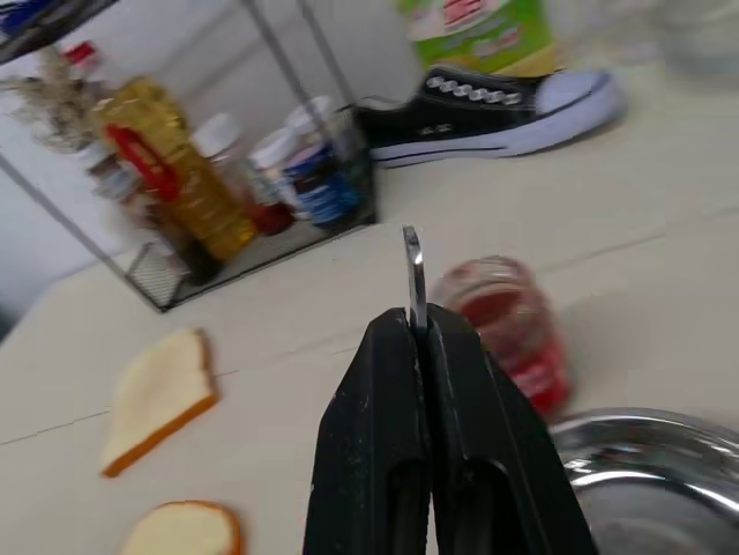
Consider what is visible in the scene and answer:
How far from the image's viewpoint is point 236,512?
30.2cm

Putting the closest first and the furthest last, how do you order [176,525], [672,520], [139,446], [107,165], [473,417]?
[473,417] → [672,520] → [176,525] → [139,446] → [107,165]

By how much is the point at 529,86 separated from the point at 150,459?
47.5 cm

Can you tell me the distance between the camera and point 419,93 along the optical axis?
48.2cm

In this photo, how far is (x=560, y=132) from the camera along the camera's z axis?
0.404m

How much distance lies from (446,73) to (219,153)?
10.07 inches

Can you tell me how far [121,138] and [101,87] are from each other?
0.054m

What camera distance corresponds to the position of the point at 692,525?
0.184 m

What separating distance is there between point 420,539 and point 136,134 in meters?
0.532

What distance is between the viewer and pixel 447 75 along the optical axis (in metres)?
0.460

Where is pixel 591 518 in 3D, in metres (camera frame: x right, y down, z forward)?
(0.104, 0.109, 0.204)

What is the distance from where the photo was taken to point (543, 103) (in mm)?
411

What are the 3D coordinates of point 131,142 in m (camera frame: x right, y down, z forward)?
(-0.251, -0.147, 0.483)

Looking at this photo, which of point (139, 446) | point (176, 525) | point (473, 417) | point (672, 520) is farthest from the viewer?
point (139, 446)

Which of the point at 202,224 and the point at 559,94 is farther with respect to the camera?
the point at 202,224

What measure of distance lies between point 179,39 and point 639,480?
64.9 cm

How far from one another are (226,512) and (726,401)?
11.26 inches

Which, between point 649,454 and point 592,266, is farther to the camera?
point 592,266

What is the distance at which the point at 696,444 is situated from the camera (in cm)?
18.8

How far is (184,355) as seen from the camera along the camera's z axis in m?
0.446

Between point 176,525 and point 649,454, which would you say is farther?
point 176,525

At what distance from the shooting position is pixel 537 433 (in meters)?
0.064

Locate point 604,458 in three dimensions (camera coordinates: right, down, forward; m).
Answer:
(0.113, 0.084, 0.210)
